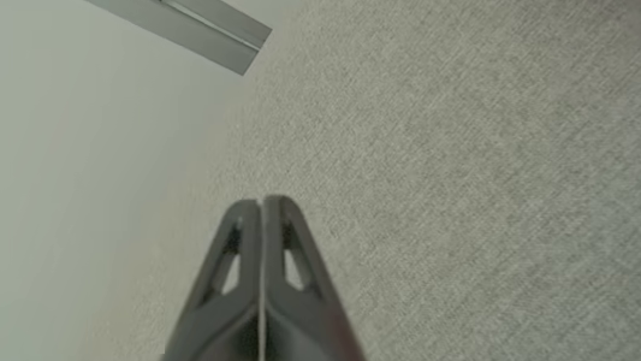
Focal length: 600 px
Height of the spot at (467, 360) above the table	0 centimetres
